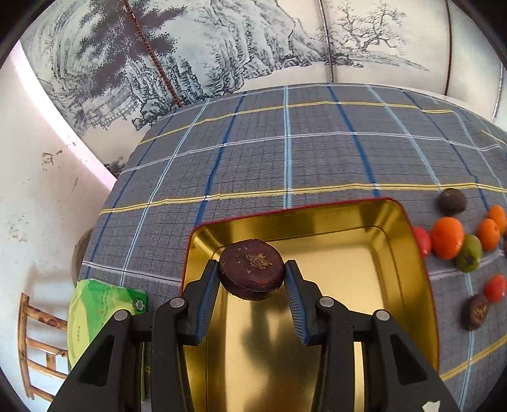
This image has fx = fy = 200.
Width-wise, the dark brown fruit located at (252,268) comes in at 0.036 m.
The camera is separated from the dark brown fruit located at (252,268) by 0.105 m.
